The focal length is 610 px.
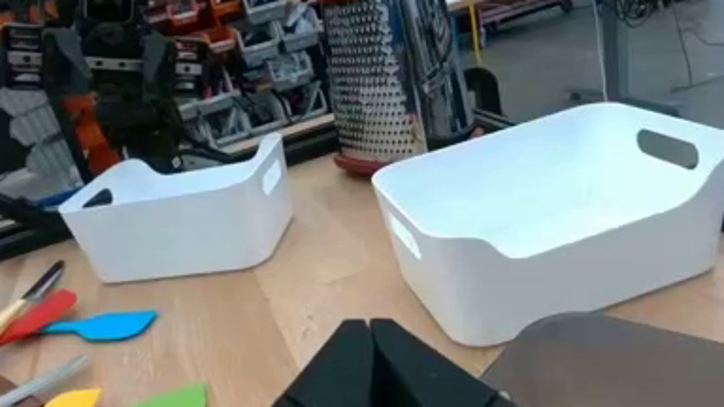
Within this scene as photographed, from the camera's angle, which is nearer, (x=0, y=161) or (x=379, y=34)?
(x=379, y=34)

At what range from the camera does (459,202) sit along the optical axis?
469mm

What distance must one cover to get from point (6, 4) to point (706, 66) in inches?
139.92

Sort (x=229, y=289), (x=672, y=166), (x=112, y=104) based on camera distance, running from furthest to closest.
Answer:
(x=112, y=104)
(x=229, y=289)
(x=672, y=166)

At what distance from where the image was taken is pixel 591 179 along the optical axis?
0.486 meters

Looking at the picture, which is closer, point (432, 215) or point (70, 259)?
point (432, 215)

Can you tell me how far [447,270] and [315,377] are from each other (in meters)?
0.279

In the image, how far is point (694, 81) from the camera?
343.6 centimetres

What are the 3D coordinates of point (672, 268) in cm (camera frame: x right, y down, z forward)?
(18.5, 4.0, 38.2)

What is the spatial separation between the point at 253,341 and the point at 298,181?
1.025ft

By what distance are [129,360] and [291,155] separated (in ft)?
1.266

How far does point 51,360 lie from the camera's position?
0.458 m

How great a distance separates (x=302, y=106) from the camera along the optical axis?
2.442 meters

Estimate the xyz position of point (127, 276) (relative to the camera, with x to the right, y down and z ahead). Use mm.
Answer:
(-220, 68, 550)

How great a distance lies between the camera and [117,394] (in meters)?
0.401

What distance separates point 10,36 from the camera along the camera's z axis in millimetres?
516

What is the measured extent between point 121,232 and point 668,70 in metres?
3.798

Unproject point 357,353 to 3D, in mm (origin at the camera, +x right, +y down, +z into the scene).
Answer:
(-1, 22, 88)

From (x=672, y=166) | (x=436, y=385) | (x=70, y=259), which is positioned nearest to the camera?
(x=436, y=385)

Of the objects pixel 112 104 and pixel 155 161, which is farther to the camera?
pixel 155 161

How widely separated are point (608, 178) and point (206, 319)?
0.326 metres

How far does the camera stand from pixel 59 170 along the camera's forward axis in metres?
2.627

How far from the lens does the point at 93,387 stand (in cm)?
41.6
